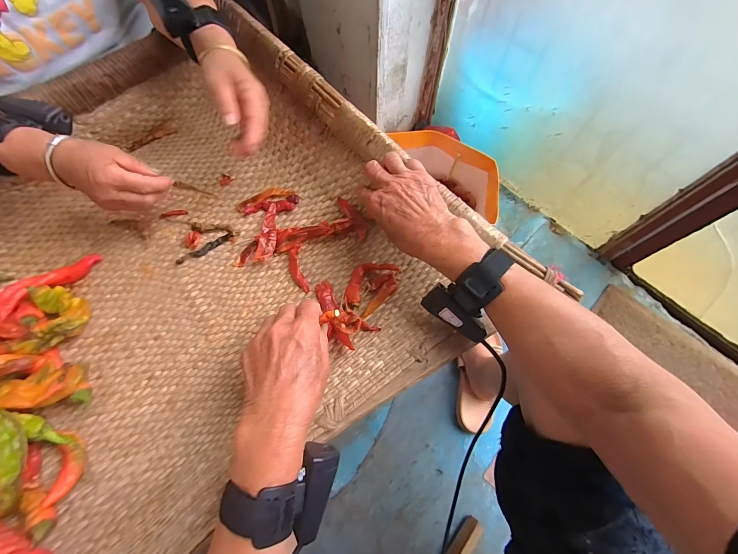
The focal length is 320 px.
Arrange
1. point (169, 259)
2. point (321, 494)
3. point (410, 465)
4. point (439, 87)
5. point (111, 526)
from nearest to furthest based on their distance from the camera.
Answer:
point (321, 494) → point (111, 526) → point (169, 259) → point (410, 465) → point (439, 87)

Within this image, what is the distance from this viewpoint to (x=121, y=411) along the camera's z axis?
0.35 meters

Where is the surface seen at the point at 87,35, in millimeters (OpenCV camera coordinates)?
(-410, -352, 470)

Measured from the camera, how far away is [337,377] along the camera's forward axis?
347 millimetres

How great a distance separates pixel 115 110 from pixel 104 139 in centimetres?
4.8

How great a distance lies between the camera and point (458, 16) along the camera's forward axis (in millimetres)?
727

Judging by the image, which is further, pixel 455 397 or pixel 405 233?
pixel 455 397

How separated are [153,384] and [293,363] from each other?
0.698ft

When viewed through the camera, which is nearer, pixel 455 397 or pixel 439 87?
pixel 455 397

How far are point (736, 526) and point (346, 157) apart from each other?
45.7cm

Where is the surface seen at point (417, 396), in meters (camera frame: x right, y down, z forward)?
(0.109, 0.267, 0.722)

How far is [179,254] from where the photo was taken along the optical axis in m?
0.43

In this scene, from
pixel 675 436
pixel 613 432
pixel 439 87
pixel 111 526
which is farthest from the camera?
pixel 439 87

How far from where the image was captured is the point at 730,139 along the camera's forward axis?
55.6 centimetres

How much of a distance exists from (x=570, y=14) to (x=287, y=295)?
71.9 centimetres

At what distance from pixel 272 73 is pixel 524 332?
1.564 ft

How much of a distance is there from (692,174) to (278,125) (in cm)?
76.9

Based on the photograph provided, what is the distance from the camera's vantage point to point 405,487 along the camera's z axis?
66.4cm

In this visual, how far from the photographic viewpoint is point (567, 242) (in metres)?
0.89

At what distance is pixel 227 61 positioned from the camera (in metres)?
0.36

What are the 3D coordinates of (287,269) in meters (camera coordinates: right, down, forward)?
(-0.106, -0.010, 0.421)

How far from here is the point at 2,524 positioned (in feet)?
0.93

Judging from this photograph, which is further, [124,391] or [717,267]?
[717,267]
